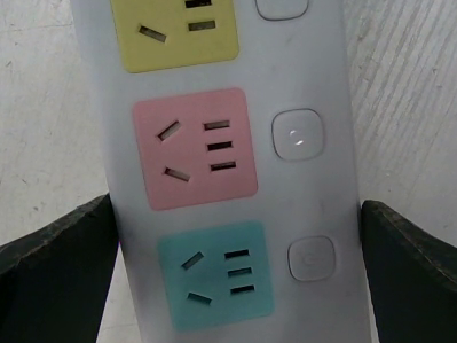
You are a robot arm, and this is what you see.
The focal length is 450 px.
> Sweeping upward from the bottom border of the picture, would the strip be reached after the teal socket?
Yes.
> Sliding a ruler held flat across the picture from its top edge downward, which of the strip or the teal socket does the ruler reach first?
The strip.
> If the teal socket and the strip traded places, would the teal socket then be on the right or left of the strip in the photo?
Right.
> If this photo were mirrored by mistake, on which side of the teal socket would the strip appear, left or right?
Left.
